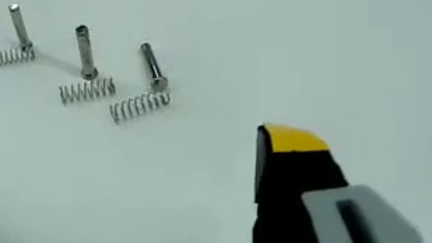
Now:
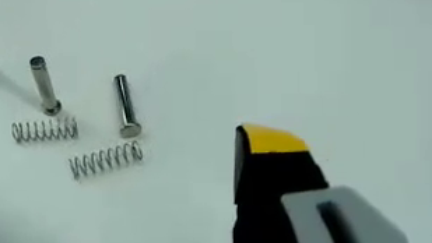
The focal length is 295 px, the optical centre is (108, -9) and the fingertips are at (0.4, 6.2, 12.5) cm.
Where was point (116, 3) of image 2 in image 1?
out of view
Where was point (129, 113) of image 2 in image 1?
[157, 71]
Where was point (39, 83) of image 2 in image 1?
[81, 50]
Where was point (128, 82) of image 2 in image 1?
[152, 50]
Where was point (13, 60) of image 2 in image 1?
[49, 39]
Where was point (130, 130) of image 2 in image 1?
[159, 84]
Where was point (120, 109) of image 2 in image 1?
[148, 72]
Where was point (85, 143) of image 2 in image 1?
[122, 98]
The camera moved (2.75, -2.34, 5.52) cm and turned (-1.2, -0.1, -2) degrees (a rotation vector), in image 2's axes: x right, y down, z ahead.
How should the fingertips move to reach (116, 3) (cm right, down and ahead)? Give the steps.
Same point in image 1: out of view, so can't triangulate
Estimated depth ≈ 36.3 cm
Right of the camera = (x - centre x) * depth / focal length = (116 - 108) * 36.3 / 295 = 1.0 cm
Down from the camera = (y - centre y) * depth / focal length = (3 - (-9)) * 36.3 / 295 = 1.5 cm
Offset = (right, down, depth) - fingertips = (1.0, 1.5, 36.3) - (0.4, 6.2, 12.5) = (0.6, -4.7, 23.8) cm
Between the fingers? no
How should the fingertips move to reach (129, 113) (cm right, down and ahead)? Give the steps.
Same point in image 1: (157, 71)
Lens distortion: too large to triangulate
Estimated depth ≈ 21.2 cm
Right of the camera ≈ 1.6 cm
Down from the camera ≈ 9.4 cm
Offset = (right, down, depth) - fingertips = (1.6, 9.4, 21.2) - (0.4, 6.2, 12.5) = (1.2, 3.2, 8.7) cm
Between the fingers? no
